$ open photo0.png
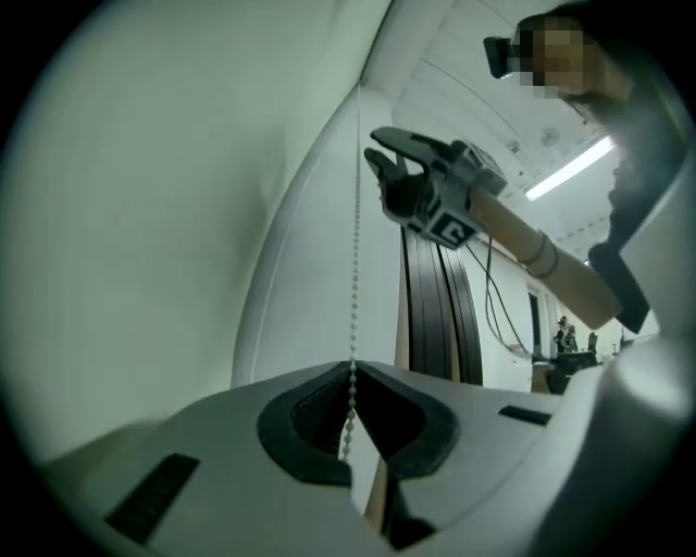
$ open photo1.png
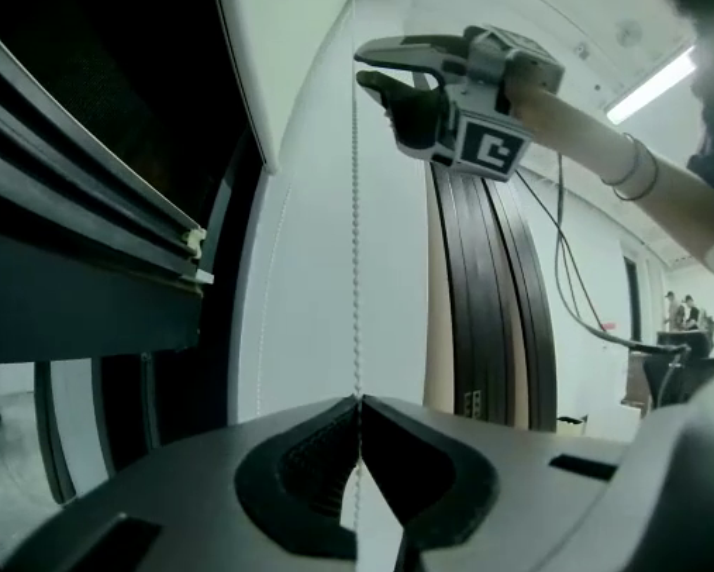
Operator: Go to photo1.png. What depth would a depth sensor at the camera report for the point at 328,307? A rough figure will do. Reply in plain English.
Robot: Relative to the camera, the point at 328,307 sits at a depth of 27 centimeters.
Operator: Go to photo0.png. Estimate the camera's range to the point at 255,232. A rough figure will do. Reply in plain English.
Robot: The distance between the lens and the point at 255,232 is 22 centimeters.
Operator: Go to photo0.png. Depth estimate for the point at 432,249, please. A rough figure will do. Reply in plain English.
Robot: From where the picture was taken, the point at 432,249 is about 58 centimeters away.
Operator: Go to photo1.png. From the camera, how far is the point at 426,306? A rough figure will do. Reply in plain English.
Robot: Along the camera's viewing axis, the point at 426,306 is 28 centimeters out.
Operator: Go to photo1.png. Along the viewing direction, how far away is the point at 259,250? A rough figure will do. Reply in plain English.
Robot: The point at 259,250 sits 26 centimeters from the camera.
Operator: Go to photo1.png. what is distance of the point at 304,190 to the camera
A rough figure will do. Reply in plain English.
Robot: In camera coordinates, the point at 304,190 has a depth of 29 centimeters.
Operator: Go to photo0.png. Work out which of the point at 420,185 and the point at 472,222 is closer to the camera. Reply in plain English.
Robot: The nearer to the camera, of the point at 420,185 and the point at 472,222, is the point at 472,222.
